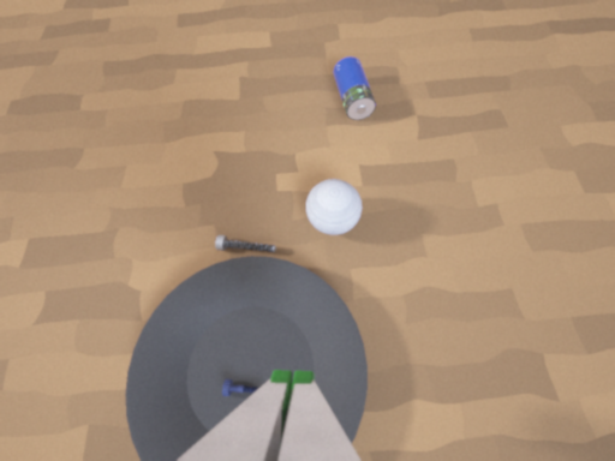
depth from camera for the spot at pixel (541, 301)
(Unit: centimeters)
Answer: 23.8
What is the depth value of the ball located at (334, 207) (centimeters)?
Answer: 23.4
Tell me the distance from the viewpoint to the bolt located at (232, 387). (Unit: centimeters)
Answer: 21.5
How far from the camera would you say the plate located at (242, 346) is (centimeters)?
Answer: 23.1
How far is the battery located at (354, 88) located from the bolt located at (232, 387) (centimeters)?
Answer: 24.4
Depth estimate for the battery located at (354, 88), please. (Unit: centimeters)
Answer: 29.6
